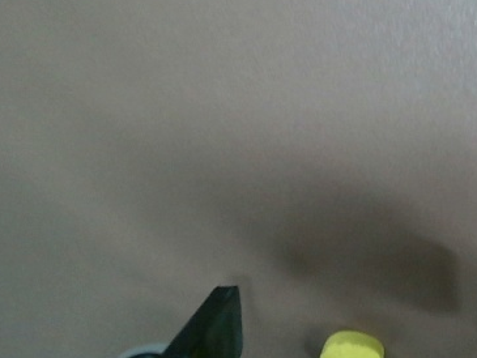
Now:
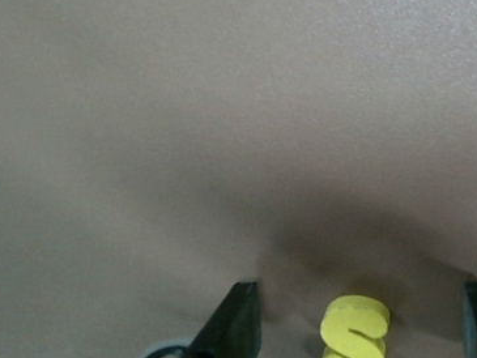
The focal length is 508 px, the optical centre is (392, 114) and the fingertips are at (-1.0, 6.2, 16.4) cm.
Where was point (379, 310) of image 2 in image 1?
[375, 347]
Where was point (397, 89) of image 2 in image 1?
[398, 117]
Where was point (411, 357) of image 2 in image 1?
out of view
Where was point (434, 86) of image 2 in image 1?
[434, 122]
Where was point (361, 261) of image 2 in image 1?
[360, 294]
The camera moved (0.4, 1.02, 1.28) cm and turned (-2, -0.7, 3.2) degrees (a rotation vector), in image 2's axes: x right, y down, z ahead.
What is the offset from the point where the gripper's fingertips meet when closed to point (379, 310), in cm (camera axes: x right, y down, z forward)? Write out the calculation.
In image 1: (375, 347)
Lens distortion: small, but the parallax is too slight for a reliable depth
Estimated depth ≈ 15.0 cm
Right of the camera = (x - centre x) * depth / focal length = (379 - 392) * 15.0 / 508 = -0.4 cm
Down from the camera = (y - centre y) * depth / focal length = (310 - 114) * 15.0 / 508 = 5.8 cm
Offset = (right, down, depth) - fingertips = (-0.4, 5.8, 15.0) - (-1.0, 6.2, 16.4) = (0.6, -0.4, -1.4) cm
Between the fingers? yes
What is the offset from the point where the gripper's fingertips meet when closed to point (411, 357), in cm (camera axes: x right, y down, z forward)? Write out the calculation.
In image 1: out of view, so can't triangulate
Estimated depth ≈ 15.4 cm
Right of the camera = (x - centre x) * depth / focal length = (411 - 392) * 15.4 / 508 = 0.6 cm
Down from the camera = (y - centre y) * depth / focal length = (357 - 114) * 15.4 / 508 = 7.4 cm
Offset = (right, down, depth) - fingertips = (0.6, 7.4, 15.4) - (-1.0, 6.2, 16.4) = (1.6, 1.2, -1.0) cm
Between the fingers? maybe
